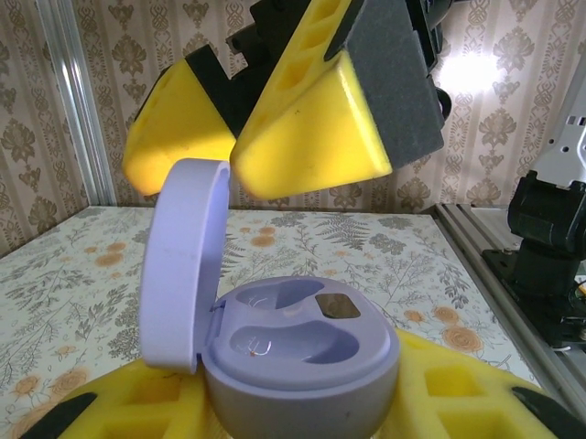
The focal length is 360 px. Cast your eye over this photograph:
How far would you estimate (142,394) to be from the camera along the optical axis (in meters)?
0.066

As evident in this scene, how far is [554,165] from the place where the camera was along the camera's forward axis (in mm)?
377

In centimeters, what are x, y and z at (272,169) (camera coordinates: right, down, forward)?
(-0.6, -1.3, 9.1)

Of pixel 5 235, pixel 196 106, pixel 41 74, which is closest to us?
pixel 196 106

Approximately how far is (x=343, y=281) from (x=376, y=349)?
42.9 cm

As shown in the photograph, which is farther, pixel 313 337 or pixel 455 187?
pixel 455 187

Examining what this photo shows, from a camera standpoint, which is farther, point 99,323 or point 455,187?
point 455,187

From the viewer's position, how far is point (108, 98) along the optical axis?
71.6 cm

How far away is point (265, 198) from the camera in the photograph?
0.314 feet

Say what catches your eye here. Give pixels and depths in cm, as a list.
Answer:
- lavender charging case (308, 343): 7.1 cm
- lid (184, 261): 5.4 cm

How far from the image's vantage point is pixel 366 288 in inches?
18.42

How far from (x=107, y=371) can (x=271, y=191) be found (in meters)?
0.344

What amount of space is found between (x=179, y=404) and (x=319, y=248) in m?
0.516

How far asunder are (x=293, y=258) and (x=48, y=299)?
1.081 feet

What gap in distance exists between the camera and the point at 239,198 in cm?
77.5

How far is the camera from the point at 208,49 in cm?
17.1

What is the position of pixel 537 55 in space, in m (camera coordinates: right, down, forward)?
(0.424, -0.289, 0.619)

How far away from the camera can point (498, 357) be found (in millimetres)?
357
